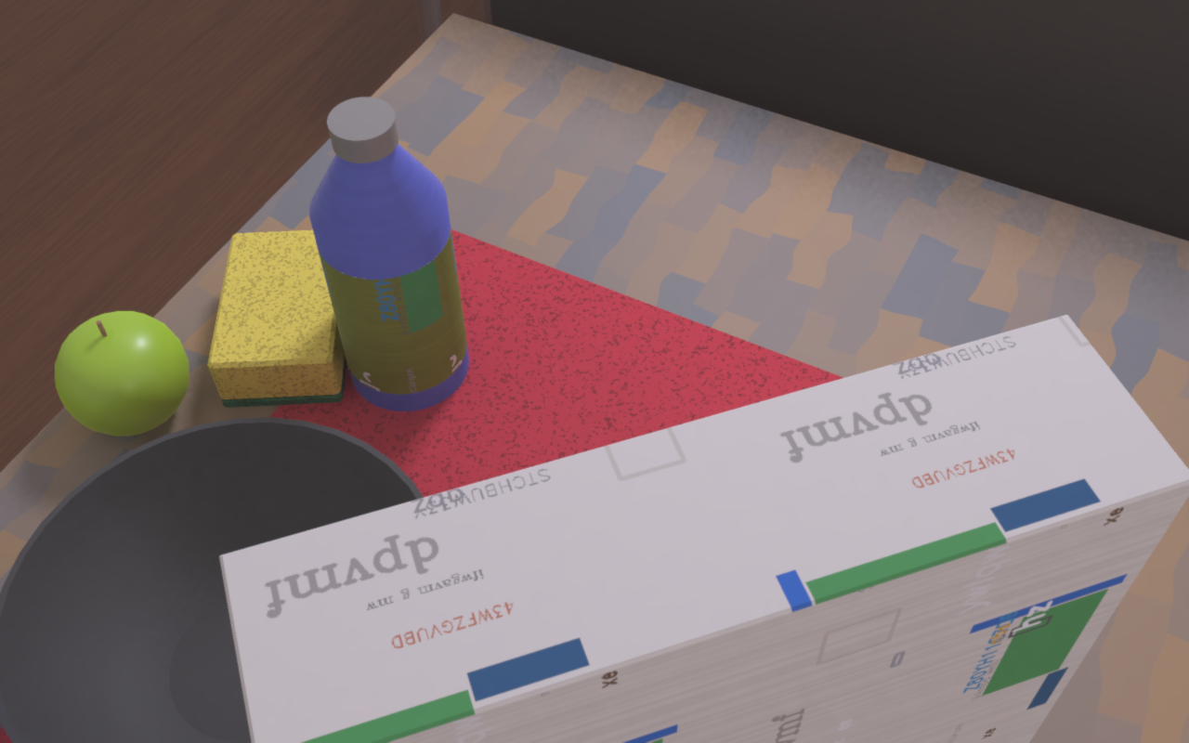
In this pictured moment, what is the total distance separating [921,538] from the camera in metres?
0.282

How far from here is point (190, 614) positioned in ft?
1.916

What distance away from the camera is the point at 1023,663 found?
34.8 cm

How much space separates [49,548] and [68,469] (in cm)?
10.4

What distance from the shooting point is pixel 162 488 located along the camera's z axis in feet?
1.917

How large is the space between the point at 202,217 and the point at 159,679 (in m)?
1.198

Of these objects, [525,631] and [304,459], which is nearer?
[525,631]

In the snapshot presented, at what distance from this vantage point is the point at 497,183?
0.778 meters

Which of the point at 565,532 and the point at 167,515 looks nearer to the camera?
the point at 565,532

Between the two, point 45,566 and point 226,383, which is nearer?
point 45,566

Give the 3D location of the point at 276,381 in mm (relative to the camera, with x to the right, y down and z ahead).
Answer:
(-166, 5, 651)

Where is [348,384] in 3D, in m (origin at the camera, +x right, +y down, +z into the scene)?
(-0.133, 0.007, 0.676)

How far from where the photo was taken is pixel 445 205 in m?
0.590

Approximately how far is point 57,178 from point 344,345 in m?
1.255

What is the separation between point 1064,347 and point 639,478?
11.6 centimetres

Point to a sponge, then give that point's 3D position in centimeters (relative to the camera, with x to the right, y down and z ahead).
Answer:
(276,325), at (-16.7, -2.4, 65.6)

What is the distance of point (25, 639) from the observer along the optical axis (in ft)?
1.738

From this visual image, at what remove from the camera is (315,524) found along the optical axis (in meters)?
0.597
